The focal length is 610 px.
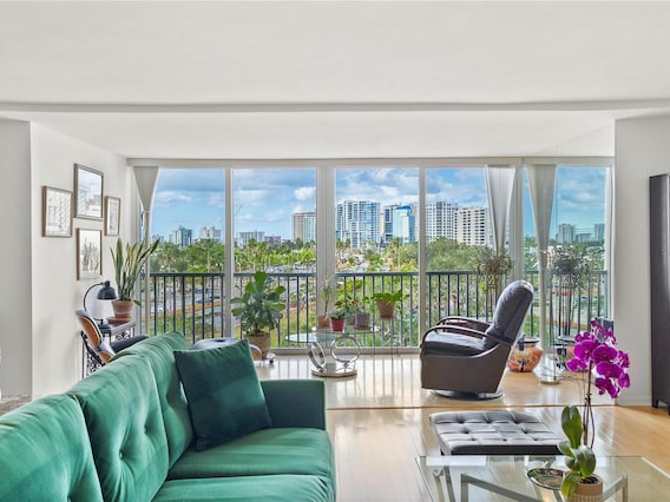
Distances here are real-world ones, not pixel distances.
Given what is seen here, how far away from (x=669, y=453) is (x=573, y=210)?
220 centimetres

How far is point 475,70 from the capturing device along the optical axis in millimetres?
3684

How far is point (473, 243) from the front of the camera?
7410mm

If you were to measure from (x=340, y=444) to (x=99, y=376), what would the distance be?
229 cm

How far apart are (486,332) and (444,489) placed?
2.97m

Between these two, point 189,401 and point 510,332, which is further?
point 510,332

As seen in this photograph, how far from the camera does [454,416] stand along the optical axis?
3555mm

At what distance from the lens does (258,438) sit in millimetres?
2781

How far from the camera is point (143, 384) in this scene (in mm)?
2281

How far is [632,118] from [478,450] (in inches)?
131

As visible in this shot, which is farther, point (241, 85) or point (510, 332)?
point (510, 332)

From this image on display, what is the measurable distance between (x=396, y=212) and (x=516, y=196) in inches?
55.6

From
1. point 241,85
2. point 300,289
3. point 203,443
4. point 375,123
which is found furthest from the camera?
point 300,289

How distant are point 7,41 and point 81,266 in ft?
9.86

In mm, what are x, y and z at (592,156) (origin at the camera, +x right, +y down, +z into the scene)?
(2202, -811, 5222)

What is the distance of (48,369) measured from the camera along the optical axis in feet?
16.6

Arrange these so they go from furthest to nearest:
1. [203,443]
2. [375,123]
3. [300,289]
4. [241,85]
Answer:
[300,289], [375,123], [241,85], [203,443]

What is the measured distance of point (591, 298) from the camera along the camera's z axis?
526cm

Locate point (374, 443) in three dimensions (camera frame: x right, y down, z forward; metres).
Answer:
(0.26, 1.29, 4.06)

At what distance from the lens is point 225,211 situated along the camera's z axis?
24.0 feet

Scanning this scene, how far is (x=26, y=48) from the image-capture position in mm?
3226

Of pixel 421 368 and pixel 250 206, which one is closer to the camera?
pixel 421 368

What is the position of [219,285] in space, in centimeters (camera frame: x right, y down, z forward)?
(-139, 42, 733)
